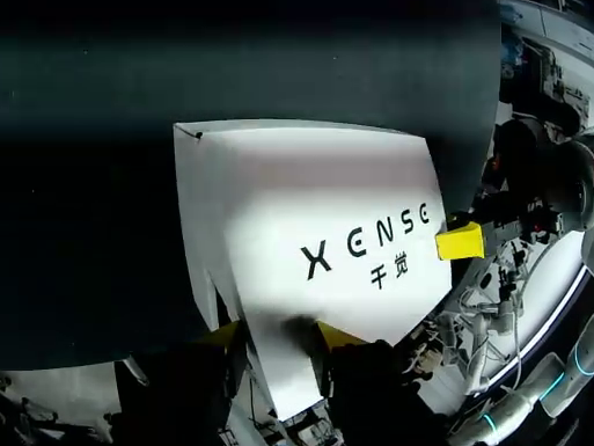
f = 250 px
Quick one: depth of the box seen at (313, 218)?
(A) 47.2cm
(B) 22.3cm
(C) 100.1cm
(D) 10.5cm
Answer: D
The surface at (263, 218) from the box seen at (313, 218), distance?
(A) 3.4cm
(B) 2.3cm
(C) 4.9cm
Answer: B
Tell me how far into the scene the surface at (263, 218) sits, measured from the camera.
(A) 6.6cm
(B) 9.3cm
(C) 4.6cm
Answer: B
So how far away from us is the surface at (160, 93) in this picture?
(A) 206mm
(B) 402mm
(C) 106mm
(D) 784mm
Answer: C
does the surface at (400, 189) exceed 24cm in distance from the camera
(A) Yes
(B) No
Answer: B
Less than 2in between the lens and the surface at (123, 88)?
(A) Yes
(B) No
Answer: B
